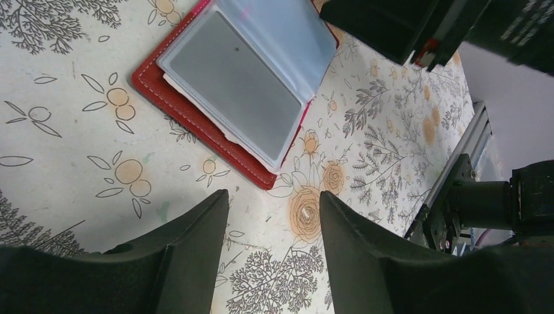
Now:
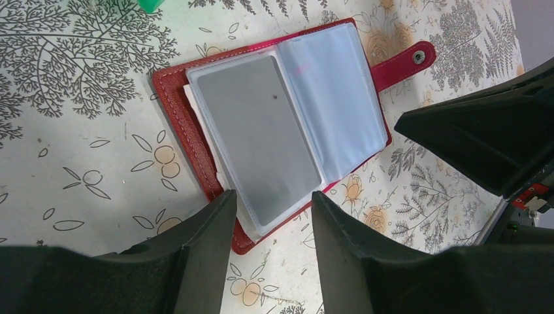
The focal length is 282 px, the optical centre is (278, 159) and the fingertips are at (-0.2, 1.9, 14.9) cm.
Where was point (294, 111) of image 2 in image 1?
[258, 55]
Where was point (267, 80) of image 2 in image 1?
[224, 36]
